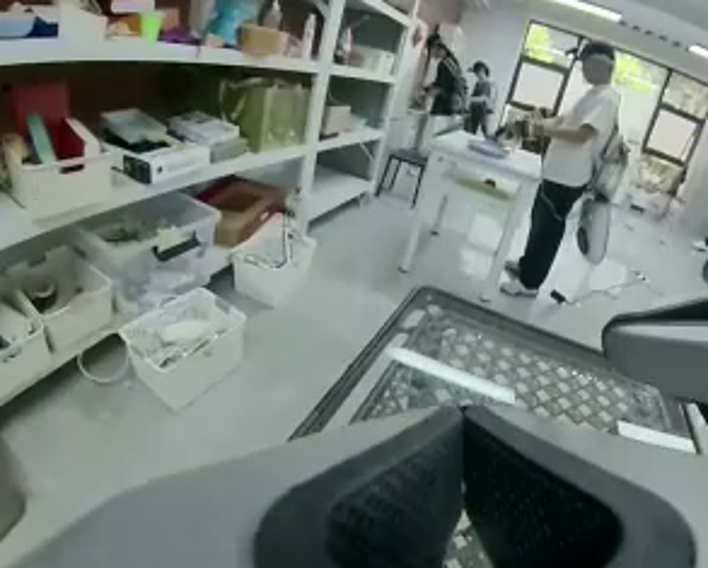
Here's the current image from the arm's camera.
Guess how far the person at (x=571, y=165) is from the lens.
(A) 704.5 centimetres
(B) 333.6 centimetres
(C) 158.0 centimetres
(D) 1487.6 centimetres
C
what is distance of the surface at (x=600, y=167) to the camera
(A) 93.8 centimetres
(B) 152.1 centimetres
B
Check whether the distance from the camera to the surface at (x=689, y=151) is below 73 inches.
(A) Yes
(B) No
B
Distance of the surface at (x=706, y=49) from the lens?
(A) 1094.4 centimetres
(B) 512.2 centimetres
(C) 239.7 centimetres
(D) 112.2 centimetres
C
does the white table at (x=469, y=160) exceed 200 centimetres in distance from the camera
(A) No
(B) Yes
A
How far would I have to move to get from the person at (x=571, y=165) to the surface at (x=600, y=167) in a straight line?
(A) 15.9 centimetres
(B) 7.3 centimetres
A
